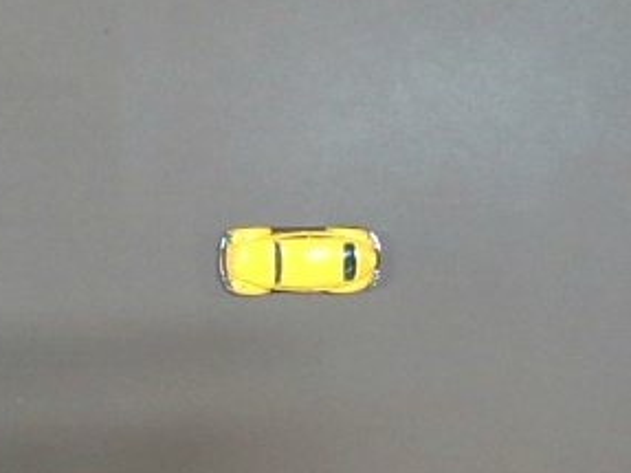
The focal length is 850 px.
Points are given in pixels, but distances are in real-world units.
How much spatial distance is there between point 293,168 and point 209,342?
14.0 centimetres

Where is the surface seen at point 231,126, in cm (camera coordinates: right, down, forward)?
(-6.0, -7.8, 61.1)

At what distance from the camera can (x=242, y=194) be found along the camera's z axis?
2.012 ft

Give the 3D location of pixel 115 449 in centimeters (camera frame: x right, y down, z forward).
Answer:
(-14.9, 15.9, 62.2)

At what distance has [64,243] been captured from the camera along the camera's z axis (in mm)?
614

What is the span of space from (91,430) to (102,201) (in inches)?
6.68

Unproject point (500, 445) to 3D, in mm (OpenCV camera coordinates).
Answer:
(135, 154, 623)

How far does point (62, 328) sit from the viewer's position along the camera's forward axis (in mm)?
617

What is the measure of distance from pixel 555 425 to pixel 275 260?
0.240 m

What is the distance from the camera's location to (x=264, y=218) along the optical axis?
614 mm

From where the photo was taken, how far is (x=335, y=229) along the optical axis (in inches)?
23.55

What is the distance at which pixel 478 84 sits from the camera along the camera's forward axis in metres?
0.611

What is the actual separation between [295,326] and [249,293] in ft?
0.147

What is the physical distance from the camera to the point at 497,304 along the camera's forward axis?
618 mm

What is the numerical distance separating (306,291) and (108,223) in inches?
6.01

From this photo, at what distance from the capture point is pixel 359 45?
0.609 metres

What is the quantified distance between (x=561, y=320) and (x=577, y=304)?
16 mm

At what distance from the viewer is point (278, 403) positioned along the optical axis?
0.621 metres
